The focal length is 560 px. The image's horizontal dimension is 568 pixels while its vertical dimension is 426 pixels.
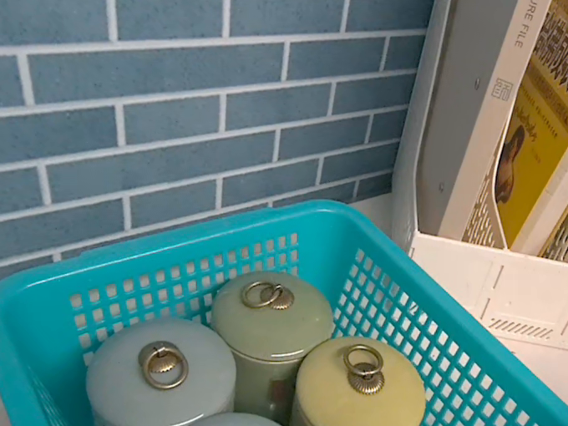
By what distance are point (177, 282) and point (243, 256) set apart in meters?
0.050

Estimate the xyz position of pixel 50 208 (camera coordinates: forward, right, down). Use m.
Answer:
(0.509, -0.187, 0.000)

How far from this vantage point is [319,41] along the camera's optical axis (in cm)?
55.3

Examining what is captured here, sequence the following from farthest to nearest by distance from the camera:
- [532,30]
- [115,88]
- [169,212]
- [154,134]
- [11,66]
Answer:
1. [169,212]
2. [154,134]
3. [115,88]
4. [11,66]
5. [532,30]

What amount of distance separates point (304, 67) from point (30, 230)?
27.5cm

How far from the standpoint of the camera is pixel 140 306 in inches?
15.47

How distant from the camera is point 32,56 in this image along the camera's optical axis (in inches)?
17.51

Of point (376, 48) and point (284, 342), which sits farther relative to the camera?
point (376, 48)

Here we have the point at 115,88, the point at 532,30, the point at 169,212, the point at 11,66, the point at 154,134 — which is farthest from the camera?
the point at 169,212

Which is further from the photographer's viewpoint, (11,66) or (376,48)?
(376,48)

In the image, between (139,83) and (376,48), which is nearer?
(139,83)

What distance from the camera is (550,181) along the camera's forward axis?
19.27 inches

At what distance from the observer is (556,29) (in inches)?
20.95

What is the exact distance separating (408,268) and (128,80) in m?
0.266

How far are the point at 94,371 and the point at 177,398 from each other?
0.049 metres

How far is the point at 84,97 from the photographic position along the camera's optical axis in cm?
47.7

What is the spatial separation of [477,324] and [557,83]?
11.01 inches

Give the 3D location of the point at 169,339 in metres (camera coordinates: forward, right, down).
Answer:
(0.337, -0.064, 0.071)

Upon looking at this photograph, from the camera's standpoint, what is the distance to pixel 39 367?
354 millimetres

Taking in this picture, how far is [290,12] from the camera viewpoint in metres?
0.525

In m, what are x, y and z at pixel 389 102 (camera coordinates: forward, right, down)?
(0.638, 0.123, -0.114)

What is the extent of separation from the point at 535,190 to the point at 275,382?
0.314 metres

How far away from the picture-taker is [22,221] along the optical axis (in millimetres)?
504
